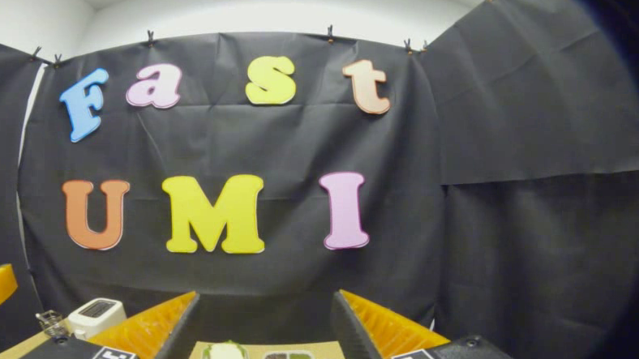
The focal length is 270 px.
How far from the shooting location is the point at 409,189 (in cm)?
98.4

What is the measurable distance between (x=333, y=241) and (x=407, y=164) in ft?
1.45

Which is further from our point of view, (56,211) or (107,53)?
(107,53)

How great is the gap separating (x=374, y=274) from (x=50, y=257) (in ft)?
4.23

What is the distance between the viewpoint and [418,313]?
3.042 feet

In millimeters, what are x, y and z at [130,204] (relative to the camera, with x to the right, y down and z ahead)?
(-656, 93, 738)

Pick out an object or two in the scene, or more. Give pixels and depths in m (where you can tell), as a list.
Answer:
- sandwich plate [225, 357]: 0.551 m
- white toaster [95, 315]: 0.434 m
- small wire rack [51, 321]

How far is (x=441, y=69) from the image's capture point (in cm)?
95.0

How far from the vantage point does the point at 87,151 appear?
2.294 feet

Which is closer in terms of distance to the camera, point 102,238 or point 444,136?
point 102,238

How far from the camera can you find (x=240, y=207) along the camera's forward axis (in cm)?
87.1

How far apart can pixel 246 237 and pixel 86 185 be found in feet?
2.13

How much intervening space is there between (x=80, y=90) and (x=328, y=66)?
1.10 m

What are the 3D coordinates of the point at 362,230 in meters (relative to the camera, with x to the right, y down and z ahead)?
(0.164, 0.209, 0.940)

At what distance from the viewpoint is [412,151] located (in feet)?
3.29

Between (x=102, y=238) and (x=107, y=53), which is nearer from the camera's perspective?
(x=102, y=238)

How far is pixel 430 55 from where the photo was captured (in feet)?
3.27

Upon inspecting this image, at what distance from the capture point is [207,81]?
925 millimetres
